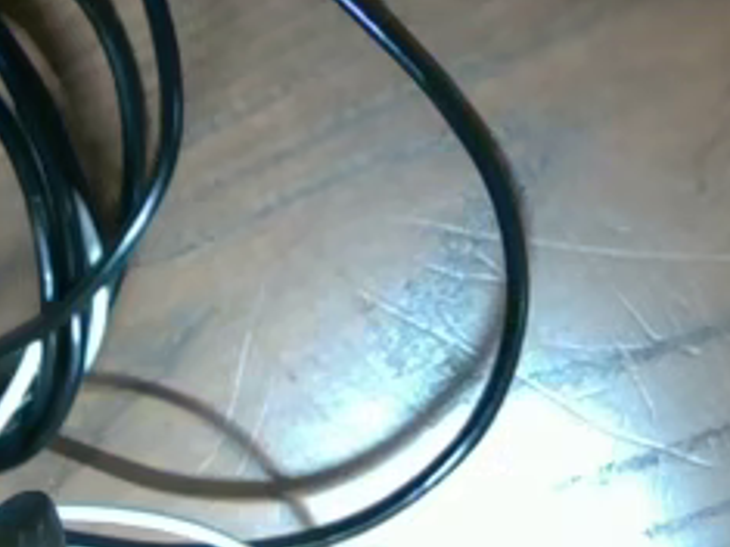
**From the camera's point of view, is pixel [365, 54] more than 40 centimetres away? Format: JSON**
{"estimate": false}

**What's nearer the camera in this picture, pixel [32, 514] or pixel [125, 281]? Format: JSON**
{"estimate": "pixel [32, 514]"}

**I'm trying to tell which is farther from the camera, pixel [7, 473] or pixel [566, 122]. Format: JSON**
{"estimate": "pixel [7, 473]"}

**the camera and pixel [284, 150] more than 40 centimetres apart? Format: JSON**
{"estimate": false}

**Please estimate how far pixel [7, 473] lies from pixel [32, 514]. (in centimeters) Format: JSON**
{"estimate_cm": 15.1}

**How much distance separates the camera from pixel [439, 228]? (in centimeters) Format: JSON**
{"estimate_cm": 20.5}

